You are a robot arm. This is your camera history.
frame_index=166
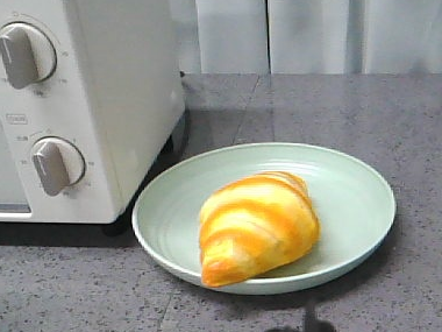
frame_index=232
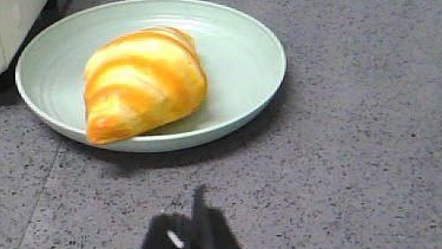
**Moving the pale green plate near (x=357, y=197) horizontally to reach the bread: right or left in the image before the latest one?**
Left

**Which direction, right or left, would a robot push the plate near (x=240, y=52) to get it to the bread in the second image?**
Left

